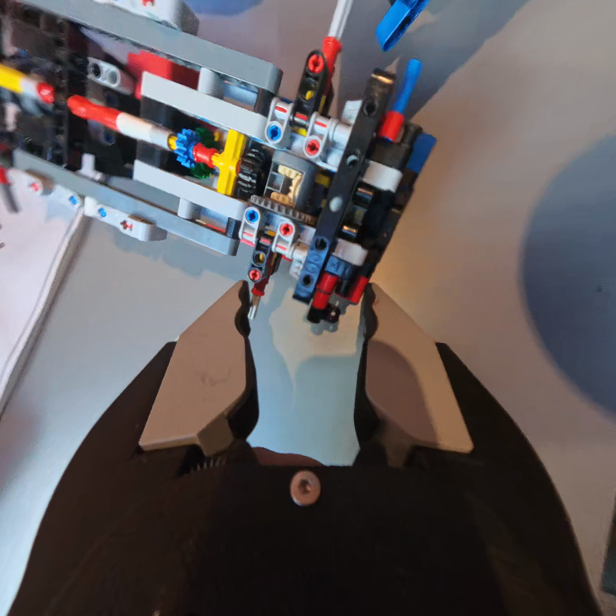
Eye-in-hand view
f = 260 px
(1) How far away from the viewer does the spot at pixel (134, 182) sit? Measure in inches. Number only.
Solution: 6.0
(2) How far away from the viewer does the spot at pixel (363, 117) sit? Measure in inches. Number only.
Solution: 3.6
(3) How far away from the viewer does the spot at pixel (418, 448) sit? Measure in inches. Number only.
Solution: 2.4
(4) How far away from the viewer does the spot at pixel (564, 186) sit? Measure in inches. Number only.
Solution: 5.7
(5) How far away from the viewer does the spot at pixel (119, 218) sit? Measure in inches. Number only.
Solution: 4.9
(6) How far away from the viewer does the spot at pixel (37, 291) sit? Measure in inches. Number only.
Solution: 7.2
